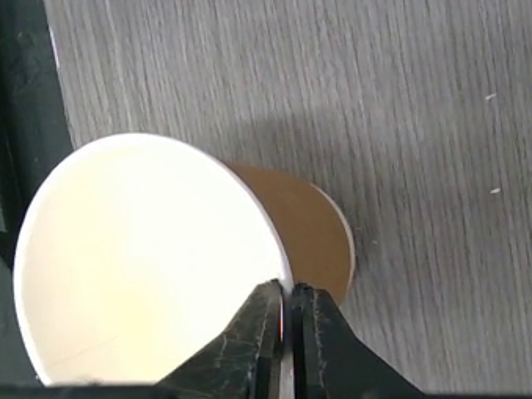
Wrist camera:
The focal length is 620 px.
The camera is separated from the cup at (149, 237) by 18.3 centimeters.
The left/right displacement of the cup at (149, 237) relative to the tool tip is 4.3 centimeters left.
